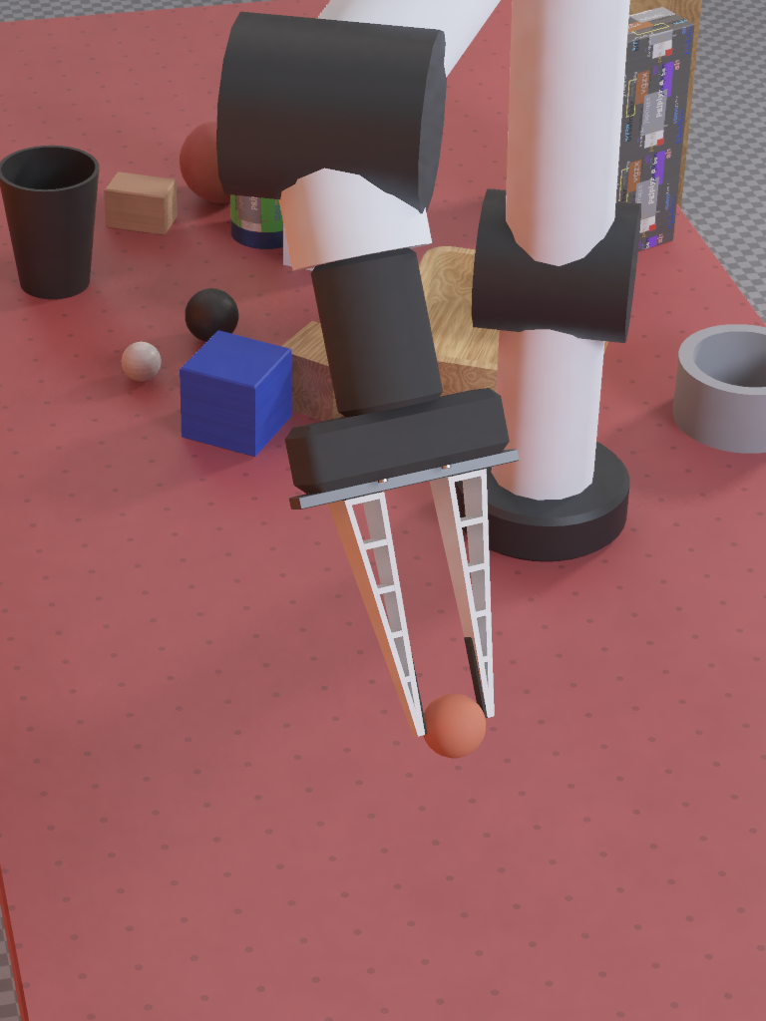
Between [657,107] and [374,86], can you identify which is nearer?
[374,86]

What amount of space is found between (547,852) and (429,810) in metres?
0.07

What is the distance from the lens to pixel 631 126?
1929 mm

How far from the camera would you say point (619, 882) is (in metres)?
1.40

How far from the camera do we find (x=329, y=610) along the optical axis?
1.60 meters

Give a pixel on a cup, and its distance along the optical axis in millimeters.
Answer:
(51,217), 1870 millimeters

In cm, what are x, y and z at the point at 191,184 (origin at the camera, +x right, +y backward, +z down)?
(-15.3, -202.8, -26.1)

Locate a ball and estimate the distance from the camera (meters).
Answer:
(141, 361), 1.807 meters

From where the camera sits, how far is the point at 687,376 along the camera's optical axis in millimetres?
1762

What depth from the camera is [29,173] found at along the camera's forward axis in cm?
191.8

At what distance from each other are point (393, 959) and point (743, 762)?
266 mm

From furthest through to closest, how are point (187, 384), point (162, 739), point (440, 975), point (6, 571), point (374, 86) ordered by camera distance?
point (187, 384), point (6, 571), point (162, 739), point (440, 975), point (374, 86)

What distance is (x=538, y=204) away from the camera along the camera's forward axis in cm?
151.7

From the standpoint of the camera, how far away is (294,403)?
5.883ft

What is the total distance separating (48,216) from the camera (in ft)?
6.13

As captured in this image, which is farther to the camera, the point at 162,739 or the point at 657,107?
the point at 657,107

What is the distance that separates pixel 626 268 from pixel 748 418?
0.25 meters

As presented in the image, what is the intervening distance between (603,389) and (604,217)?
31.2 cm

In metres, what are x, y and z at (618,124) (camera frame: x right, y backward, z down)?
(0.139, -1.496, -0.228)
